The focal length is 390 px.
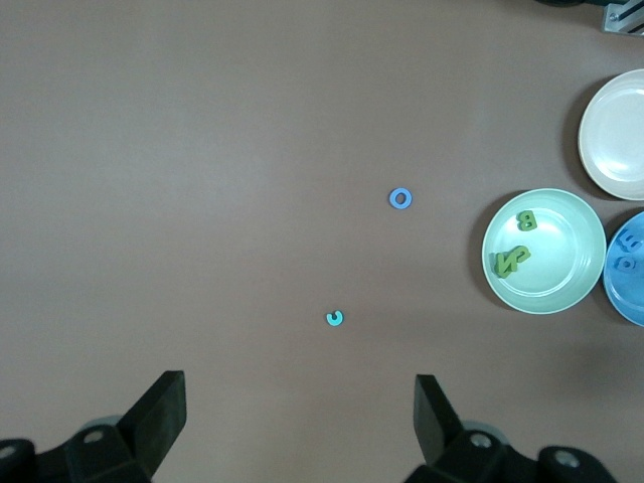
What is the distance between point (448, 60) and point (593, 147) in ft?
0.879

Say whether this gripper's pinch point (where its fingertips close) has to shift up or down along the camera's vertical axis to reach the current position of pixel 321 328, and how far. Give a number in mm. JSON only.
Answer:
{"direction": "down", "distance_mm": 72}

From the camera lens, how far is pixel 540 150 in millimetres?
620

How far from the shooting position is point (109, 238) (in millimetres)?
611

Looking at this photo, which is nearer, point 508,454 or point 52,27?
point 508,454

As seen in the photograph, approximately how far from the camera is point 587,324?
2.117ft

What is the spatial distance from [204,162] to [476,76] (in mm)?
446

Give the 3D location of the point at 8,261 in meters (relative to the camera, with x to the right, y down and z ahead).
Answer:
(-0.499, 0.024, 0.609)

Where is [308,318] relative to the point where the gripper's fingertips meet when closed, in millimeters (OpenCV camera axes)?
(-17, 55, 466)

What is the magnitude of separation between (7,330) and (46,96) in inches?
14.75

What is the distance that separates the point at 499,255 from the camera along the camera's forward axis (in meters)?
0.622

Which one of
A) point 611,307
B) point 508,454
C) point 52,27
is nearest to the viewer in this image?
point 508,454

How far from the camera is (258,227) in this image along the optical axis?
2.023 ft

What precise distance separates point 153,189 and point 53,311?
0.834 feet

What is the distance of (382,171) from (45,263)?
1.811 feet

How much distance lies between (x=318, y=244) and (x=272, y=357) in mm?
200

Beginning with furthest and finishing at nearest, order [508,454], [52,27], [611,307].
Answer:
[611,307]
[52,27]
[508,454]

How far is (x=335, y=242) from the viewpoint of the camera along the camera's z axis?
0.622m

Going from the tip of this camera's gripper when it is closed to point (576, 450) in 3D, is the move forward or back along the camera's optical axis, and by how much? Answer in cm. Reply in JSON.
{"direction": "back", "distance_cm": 6.6}

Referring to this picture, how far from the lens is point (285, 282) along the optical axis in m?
0.625

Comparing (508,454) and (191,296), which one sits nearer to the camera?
(508,454)

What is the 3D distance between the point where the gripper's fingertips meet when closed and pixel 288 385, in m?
0.505

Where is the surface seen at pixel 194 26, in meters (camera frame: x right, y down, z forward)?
(-0.199, -0.334, 0.590)

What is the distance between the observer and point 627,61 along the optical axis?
0.613 meters

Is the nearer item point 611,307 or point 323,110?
point 323,110

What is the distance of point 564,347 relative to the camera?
2.124 feet

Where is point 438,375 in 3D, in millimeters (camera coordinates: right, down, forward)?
(188, 216, 645)
